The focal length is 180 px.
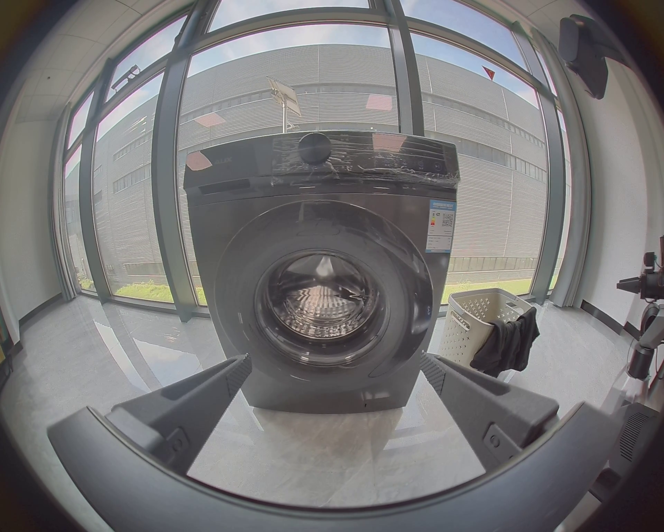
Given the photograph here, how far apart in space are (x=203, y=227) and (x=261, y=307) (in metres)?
0.220

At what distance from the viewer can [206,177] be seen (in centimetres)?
29.1

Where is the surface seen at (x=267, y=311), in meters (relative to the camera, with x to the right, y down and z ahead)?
(-0.154, 0.110, 0.412)

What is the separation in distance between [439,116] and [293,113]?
2.649 ft

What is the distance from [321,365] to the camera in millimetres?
441

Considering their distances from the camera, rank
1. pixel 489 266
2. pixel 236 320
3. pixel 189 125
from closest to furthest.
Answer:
pixel 236 320
pixel 189 125
pixel 489 266

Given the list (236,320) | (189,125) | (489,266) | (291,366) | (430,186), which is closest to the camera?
(430,186)

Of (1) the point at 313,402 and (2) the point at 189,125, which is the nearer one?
(1) the point at 313,402

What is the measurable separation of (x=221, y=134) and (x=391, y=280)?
1184mm

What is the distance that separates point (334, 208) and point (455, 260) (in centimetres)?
108.0

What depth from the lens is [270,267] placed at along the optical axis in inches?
13.84

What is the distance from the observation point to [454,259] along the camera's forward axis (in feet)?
3.342

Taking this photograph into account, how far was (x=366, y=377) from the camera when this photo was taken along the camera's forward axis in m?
0.451

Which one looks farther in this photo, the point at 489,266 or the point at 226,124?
the point at 489,266

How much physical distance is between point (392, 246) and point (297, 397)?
0.530 meters

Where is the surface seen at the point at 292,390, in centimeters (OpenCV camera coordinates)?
(-11.8, 38.0, 47.6)

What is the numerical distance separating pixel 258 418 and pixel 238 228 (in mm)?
649

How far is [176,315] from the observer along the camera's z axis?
1081 mm

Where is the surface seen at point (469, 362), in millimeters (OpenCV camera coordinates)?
(510, 358, 513)

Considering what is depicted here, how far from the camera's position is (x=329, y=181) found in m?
0.300

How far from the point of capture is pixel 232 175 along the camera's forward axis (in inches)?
11.45

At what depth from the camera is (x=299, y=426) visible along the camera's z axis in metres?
0.486

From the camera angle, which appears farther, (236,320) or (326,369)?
(326,369)
